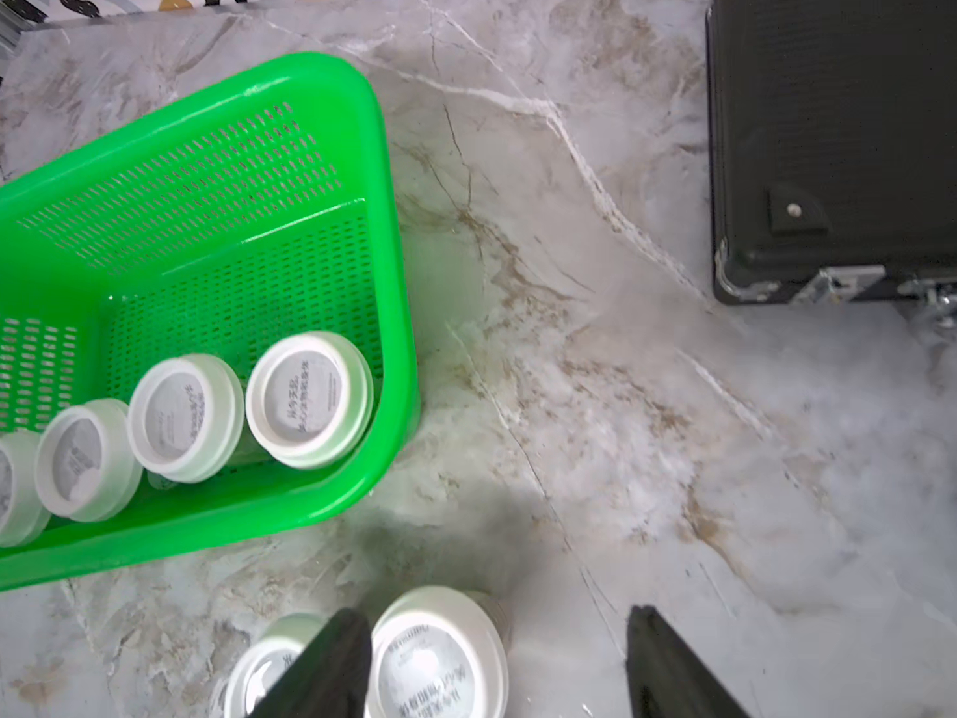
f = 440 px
<question>Would cropping away the right half of this picture keep the green basket seen at (210,232) in view?</question>
<answer>yes</answer>
<question>Which way should the camera pan to push the black case seen at (920,124) out of the frame as quickly as possible: right or left?</question>
<answer>left</answer>
<question>Poking the white lid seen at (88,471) so it moves away from the image's vertical centre line: right or left side?</question>
<answer>right</answer>
